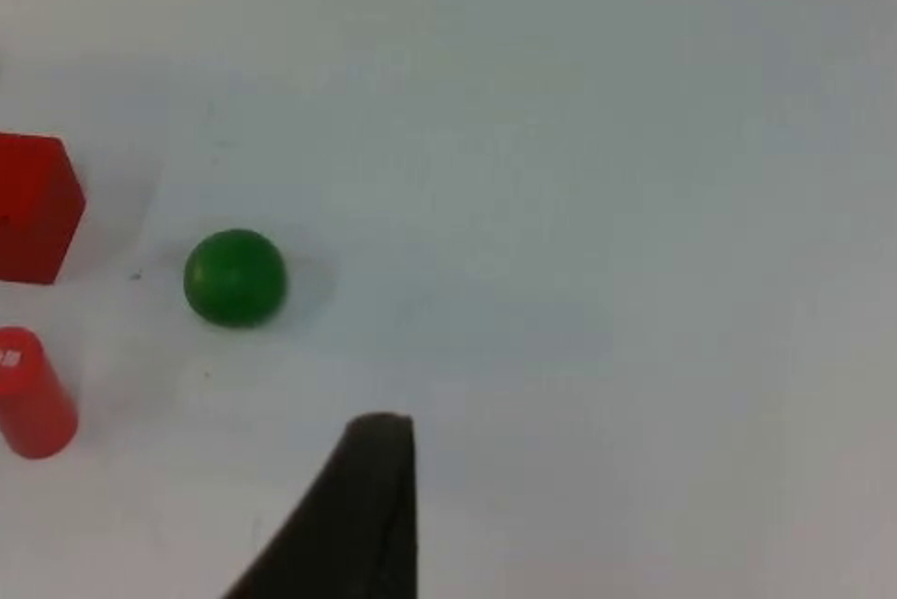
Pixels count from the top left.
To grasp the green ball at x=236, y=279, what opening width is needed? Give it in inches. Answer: about 1.7 in
